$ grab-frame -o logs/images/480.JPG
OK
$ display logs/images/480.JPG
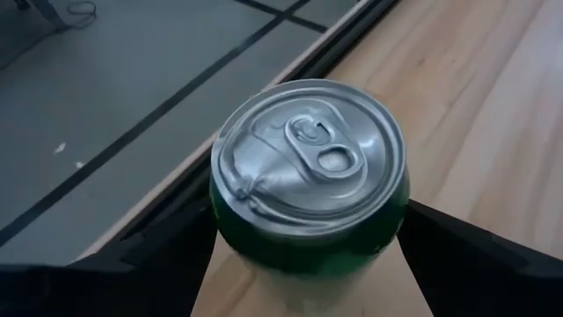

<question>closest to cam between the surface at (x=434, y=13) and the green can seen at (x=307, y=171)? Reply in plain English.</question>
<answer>The green can seen at (x=307, y=171) is nearer the lens.</answer>
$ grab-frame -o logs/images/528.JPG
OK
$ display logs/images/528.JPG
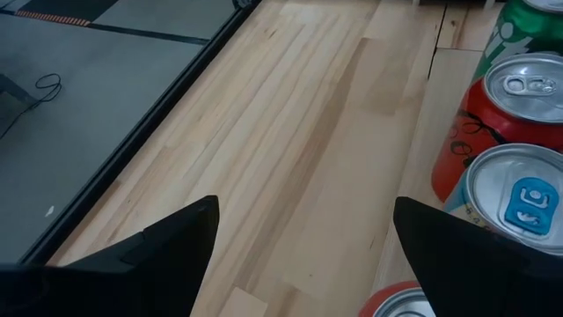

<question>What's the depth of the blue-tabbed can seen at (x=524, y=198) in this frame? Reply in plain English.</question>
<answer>I'd say 12.1 cm.</answer>
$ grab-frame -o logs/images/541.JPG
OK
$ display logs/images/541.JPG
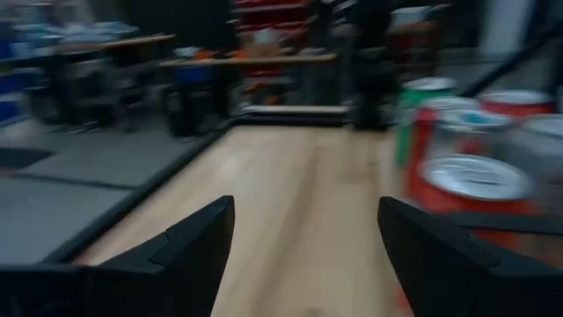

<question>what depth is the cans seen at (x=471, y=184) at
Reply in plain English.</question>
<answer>Roughly 16.5 cm.</answer>
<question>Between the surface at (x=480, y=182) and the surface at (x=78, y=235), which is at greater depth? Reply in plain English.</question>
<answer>The surface at (x=78, y=235), it's more distant.</answer>
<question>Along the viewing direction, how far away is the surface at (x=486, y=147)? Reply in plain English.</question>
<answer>Roughly 21.8 cm from the viewpoint.</answer>
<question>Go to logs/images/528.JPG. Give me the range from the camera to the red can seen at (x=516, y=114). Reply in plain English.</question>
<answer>About 15.3 cm from the camera.</answer>
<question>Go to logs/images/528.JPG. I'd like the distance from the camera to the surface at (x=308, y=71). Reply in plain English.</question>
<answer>45.9 cm, roughly.</answer>
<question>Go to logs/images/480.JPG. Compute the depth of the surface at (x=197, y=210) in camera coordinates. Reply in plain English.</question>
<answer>About 9.0 cm from the camera.</answer>
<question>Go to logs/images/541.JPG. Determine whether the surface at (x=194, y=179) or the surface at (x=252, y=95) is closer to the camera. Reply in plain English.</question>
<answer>the surface at (x=194, y=179)</answer>
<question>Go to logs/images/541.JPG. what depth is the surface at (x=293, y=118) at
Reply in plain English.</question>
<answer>Close to 77.1 cm.</answer>
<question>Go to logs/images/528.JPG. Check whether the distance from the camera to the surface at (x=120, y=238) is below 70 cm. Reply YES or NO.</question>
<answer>YES</answer>
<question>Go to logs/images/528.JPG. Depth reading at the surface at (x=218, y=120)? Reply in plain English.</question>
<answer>About 44.3 cm.</answer>
